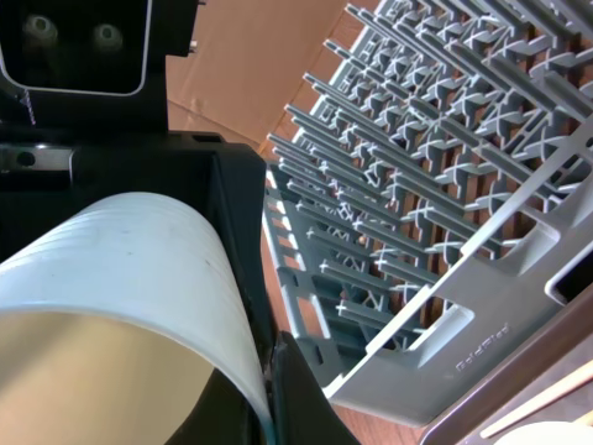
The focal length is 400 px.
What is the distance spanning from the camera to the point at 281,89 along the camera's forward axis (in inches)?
31.93

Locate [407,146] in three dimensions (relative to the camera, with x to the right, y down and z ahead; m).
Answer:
(0.123, -0.086, 0.467)

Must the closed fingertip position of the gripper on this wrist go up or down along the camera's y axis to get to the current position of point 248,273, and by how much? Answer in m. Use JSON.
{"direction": "up", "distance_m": 0.020}

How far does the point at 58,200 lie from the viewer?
0.431 feet

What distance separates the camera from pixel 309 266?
462mm

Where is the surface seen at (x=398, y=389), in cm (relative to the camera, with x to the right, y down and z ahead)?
(7.5, 12.5, 30.8)

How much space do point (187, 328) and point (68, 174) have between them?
9.7cm

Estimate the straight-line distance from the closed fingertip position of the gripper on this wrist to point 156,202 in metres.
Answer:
0.063

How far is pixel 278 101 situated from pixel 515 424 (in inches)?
27.17

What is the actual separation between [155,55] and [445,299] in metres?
0.242

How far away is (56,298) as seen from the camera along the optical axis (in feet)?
0.192

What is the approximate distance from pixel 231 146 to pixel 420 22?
19.07 inches

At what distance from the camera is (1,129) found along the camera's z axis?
0.414 feet

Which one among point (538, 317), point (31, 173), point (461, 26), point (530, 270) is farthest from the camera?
point (461, 26)

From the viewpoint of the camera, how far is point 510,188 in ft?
1.128

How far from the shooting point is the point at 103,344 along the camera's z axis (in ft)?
0.373

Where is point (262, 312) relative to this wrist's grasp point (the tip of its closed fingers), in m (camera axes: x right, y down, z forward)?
(0.001, -0.011, 0.012)

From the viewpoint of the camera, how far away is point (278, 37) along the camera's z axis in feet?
2.457

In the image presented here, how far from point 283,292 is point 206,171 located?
0.275 m

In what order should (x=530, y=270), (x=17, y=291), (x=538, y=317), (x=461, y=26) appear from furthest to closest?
(x=461, y=26)
(x=538, y=317)
(x=530, y=270)
(x=17, y=291)

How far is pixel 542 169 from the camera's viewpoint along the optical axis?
0.226 m

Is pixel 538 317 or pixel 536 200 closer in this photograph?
pixel 536 200

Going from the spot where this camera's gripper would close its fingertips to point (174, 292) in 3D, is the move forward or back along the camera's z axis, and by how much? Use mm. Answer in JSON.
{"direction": "back", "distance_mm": 22}

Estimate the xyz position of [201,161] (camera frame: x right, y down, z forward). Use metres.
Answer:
(-0.034, -0.022, 0.143)

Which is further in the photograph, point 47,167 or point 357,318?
point 357,318

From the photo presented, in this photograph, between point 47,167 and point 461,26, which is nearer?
point 47,167

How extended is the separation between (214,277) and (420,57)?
1.632 feet
